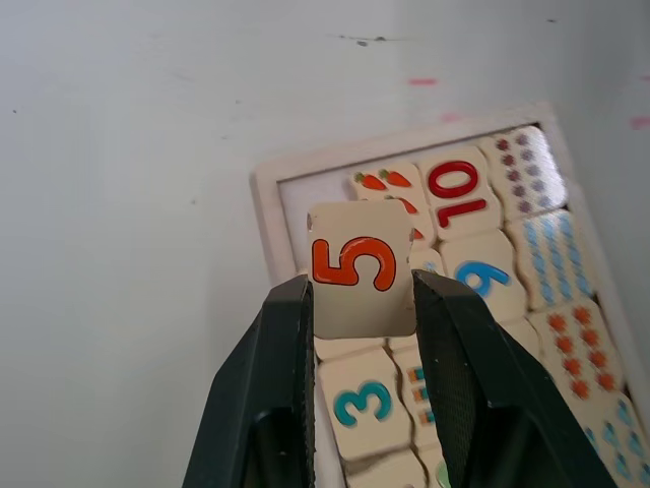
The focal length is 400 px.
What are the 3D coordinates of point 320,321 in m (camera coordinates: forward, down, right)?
(0.096, 0.019, -0.001)

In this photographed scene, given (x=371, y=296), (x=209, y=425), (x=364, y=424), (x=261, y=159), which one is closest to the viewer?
(x=209, y=425)

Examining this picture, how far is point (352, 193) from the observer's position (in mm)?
163

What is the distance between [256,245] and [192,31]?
10.2 centimetres

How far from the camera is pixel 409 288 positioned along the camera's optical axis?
0.318 feet

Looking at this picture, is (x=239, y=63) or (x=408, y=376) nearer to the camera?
(x=408, y=376)

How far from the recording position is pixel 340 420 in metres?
0.147

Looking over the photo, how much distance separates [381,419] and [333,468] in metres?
0.025

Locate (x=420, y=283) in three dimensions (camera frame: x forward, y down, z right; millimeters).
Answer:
(92, 9, 22)

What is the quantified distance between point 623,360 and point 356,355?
0.334ft

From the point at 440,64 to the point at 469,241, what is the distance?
7.9 centimetres

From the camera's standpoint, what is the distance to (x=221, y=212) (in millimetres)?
165

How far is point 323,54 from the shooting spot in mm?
175

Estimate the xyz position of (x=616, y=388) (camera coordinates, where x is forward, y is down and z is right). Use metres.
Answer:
(0.148, 0.054, 0.109)

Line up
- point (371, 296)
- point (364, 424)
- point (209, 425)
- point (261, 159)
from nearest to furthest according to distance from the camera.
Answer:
point (209, 425), point (371, 296), point (364, 424), point (261, 159)

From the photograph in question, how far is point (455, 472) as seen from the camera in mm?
72

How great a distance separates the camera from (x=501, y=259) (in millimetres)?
155

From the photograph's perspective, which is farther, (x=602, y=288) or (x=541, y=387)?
(x=602, y=288)

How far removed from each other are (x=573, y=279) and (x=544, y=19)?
0.115 meters

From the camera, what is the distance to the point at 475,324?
0.238ft

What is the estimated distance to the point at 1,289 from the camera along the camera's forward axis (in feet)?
0.532

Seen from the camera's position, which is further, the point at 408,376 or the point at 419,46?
the point at 419,46
